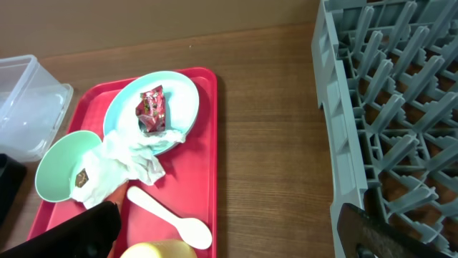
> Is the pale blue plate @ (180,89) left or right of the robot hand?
left
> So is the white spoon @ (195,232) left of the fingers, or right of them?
left
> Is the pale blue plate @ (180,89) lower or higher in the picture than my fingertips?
higher
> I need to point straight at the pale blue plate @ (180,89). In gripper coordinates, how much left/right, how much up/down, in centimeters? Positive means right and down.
-8.9, 4.5
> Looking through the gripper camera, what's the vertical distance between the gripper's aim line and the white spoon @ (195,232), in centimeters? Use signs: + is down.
18.1
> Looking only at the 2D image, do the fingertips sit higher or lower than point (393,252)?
higher
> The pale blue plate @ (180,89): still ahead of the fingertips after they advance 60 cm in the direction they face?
no
